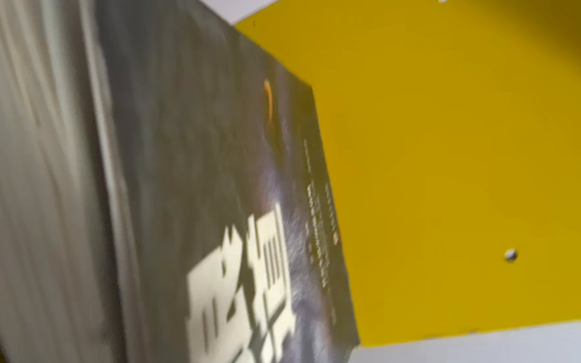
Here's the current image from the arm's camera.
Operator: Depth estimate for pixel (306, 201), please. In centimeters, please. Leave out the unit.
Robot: 19.6
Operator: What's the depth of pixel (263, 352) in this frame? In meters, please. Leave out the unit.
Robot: 0.115
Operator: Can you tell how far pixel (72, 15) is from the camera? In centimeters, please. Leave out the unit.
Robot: 6.3
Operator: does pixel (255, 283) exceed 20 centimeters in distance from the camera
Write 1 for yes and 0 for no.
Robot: 0
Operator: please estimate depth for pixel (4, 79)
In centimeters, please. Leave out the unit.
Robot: 6.1
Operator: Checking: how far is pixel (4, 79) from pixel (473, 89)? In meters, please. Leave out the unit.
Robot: 0.218
